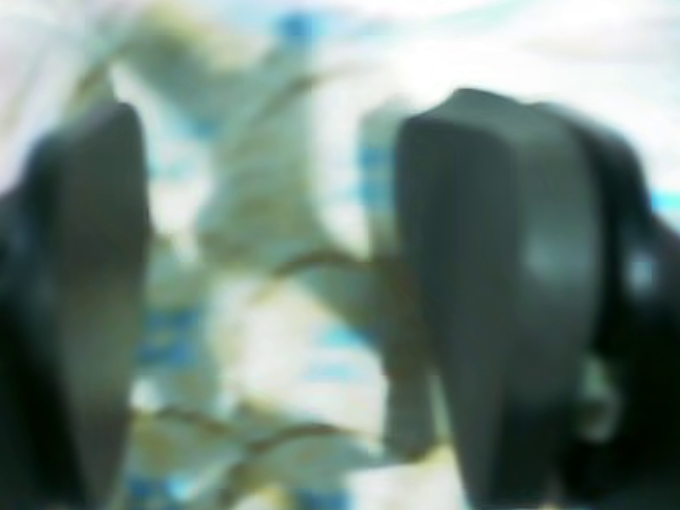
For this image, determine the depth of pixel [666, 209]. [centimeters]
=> 16
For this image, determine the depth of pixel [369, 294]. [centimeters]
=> 15
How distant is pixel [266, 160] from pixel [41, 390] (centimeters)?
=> 7
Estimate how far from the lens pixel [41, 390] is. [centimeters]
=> 9
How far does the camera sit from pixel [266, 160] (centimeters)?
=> 15
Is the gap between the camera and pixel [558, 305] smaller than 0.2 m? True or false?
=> true
